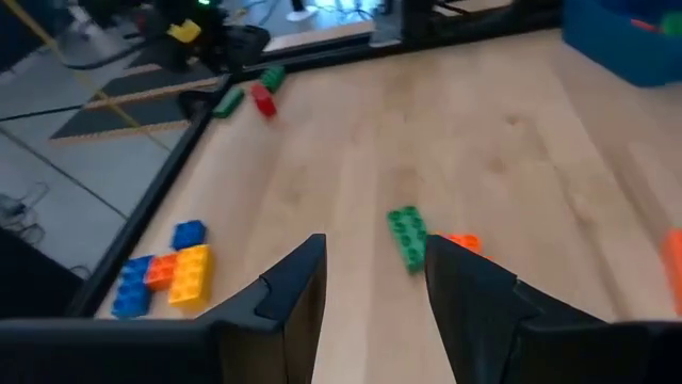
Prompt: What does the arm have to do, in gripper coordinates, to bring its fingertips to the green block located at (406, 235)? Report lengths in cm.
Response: Shift 4.8 centimeters right, 9.0 centimeters down and 19.4 centimeters forward.

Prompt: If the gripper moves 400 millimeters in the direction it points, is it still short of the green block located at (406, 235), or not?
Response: No.

